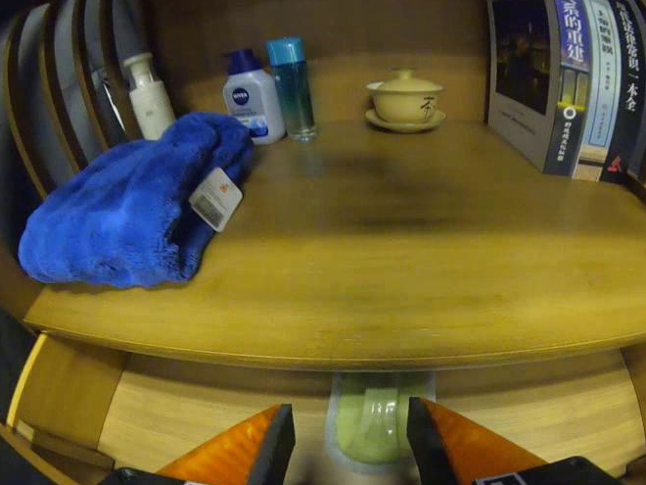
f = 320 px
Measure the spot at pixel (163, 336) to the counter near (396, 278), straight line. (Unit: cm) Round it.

~12 centimetres

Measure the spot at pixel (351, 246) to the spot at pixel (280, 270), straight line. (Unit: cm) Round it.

~4 centimetres

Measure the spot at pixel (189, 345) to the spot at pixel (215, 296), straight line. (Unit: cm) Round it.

~3 centimetres

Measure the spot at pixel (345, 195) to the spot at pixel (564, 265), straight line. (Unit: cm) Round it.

~16 centimetres

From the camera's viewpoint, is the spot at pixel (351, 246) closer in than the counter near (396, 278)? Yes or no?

no

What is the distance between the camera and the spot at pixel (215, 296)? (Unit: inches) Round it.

~6 inches

